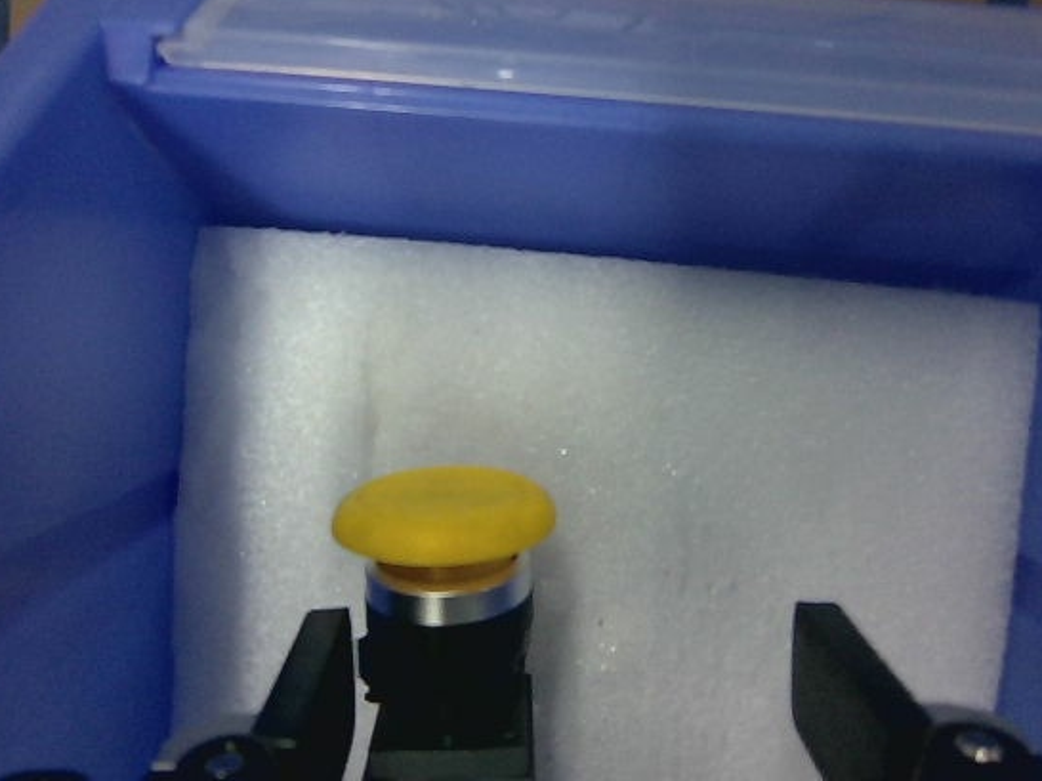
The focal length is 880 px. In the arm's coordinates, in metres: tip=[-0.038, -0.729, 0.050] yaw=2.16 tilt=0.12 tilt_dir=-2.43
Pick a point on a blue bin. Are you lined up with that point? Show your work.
Blue bin: pixel (857, 140)
Going straight down, the gripper lands at: (562, 608)
Gap right in the image ≈ 0.048 m
Gap up in the image ≈ 0.087 m
Image right, in the arm's axes = (cos(yaw), sin(yaw)) = (cos(2.16), sin(2.16)) = (-0.556, 0.831)
Image up, in the arm's axes = (-sin(yaw), cos(yaw)) = (-0.831, -0.556)
Move = gap right × image right + gap up × image up = 0.048 × (-0.556, 0.831) + 0.087 × (-0.831, -0.556) = (-0.099, -0.008) m
New position = tip + move = (-0.038, -0.729) + (-0.099, -0.008) = (-0.137, -0.737) m
Length of the move = √((-0.099)² + (-0.008)²) = 0.099 m
Lined up (within 0.02 m)? 0.099 ≥ 0.02, so no
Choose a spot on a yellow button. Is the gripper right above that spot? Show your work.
Yellow button: pixel (441, 514)
Going straight down, the gripper lands at: (562, 608)
Gap right in the image ≈ -0.021 m
Gap up in the image ≈ 0.027 m
Image right, in the arm's axes = (cos(yaw), sin(yaw)) = (cos(2.16), sin(2.16)) = (-0.556, 0.831)
Image up, in the arm's axes = (-sin(yaw), cos(yaw)) = (-0.831, -0.556)
Move = gap right × image right + gap up × image up = -0.021 × (-0.556, 0.831) + 0.027 × (-0.831, -0.556) = (-0.011, -0.032) m
New position = tip + move = (-0.038, -0.729) + (-0.011, -0.032) = (-0.049, -0.761) m
Length of the move = √((-0.011)² + (-0.032)²) = 0.034 m
Lined up (within 0.02 m)? 0.034 ≥ 0.02, so no
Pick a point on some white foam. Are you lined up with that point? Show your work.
White foam: pixel (750, 445)
Going straight down, the gripper lands at: (562, 608)
Gap right in the image ≈ 0.038 m
Gap up in the image ≈ 0.034 m
Image right, in the arm's axes = (cos(yaw), sin(yaw)) = (cos(2.16), sin(2.16)) = (-0.556, 0.831)
Image up, in the arm's axes = (-sin(yaw), cos(yaw)) = (-0.831, -0.556)
Move = gap right × image right + gap up × image up = 0.038 × (-0.556, 0.831) + 0.034 × (-0.831, -0.556) = (-0.049, 0.013) m
New position = tip + move = (-0.038, -0.729) + (-0.049, 0.013) = (-0.087, -0.716) m
Length of the move = √((-0.049)² + 0.013²) = 0.051 m
Lined up (within 0.02 m)? 0.051 ≥ 0.02, so no
